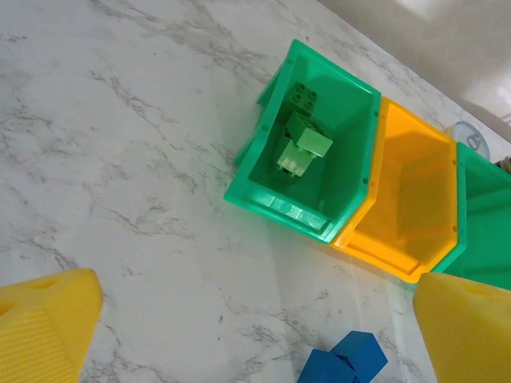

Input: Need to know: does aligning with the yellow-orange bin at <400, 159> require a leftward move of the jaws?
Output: no
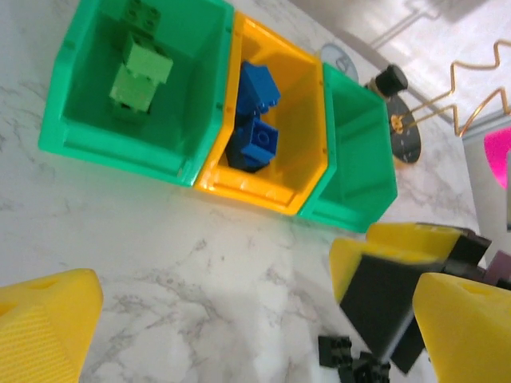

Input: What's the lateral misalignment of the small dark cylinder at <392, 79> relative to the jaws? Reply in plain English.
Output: My estimate is 0.175 meters right.
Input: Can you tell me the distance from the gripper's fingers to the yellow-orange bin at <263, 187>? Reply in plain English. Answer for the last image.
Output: Around 0.218 meters to the yellow-orange bin at <263, 187>.
